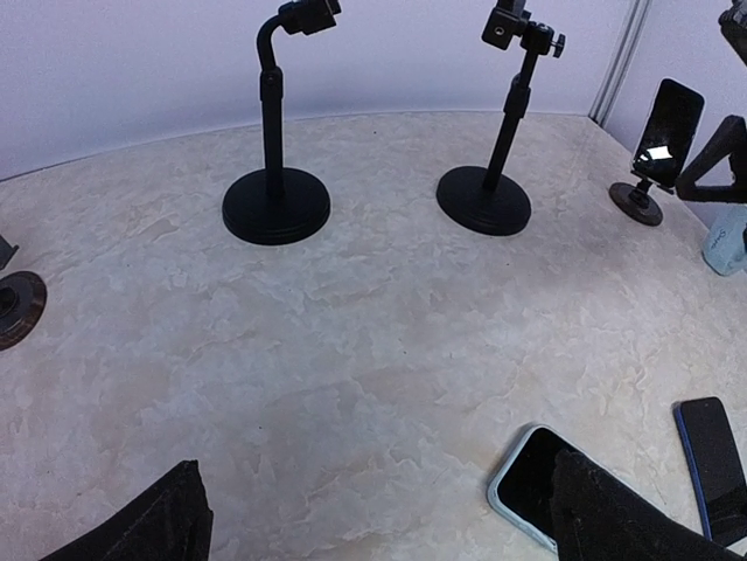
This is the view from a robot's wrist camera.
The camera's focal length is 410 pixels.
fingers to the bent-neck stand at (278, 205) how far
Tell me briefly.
Measured at the fingertips, my distance to the bent-neck stand at (278, 205) is 0.34 meters.
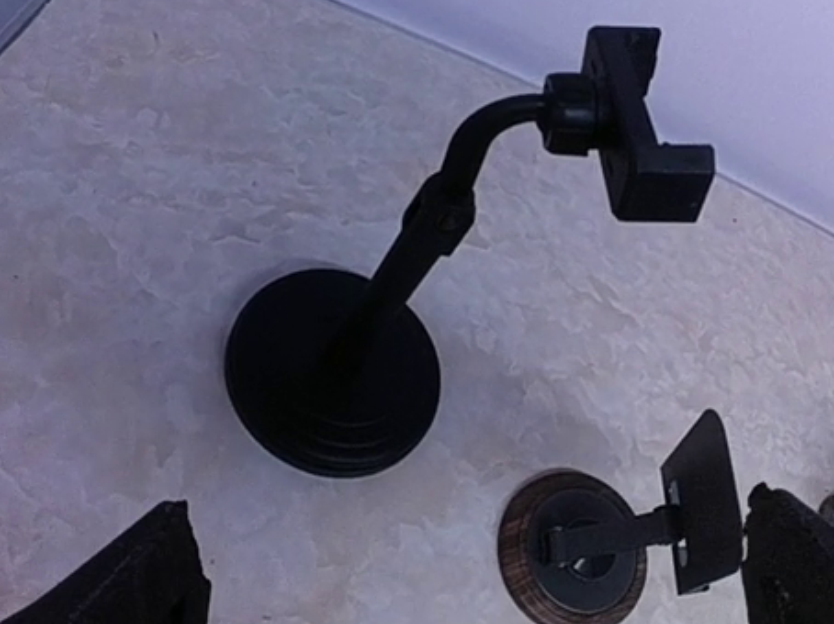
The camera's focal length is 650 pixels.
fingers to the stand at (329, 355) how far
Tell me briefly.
Measured at the fingertips, my distance to the stand at (329, 355) is 0.22 meters.
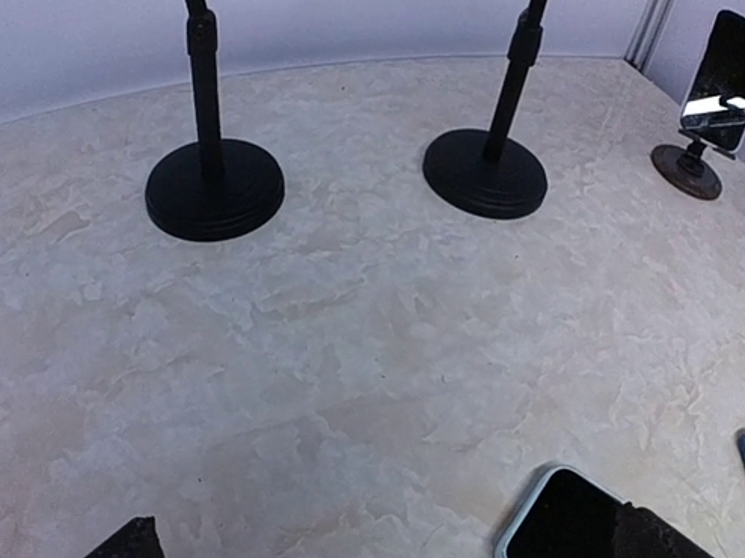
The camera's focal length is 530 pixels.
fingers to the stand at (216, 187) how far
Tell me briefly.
Measured at the fingertips, my distance to the stand at (216, 187) is 0.35 meters.
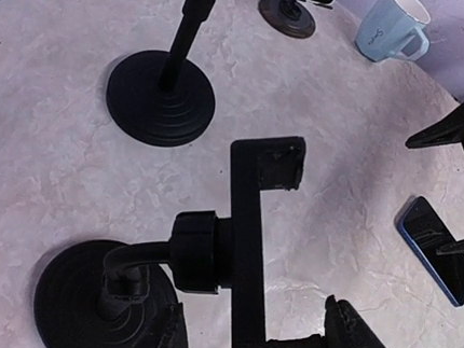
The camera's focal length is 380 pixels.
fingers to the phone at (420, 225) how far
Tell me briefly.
Measured at the fingertips, my distance to the phone at (420, 225) is 0.40 meters.
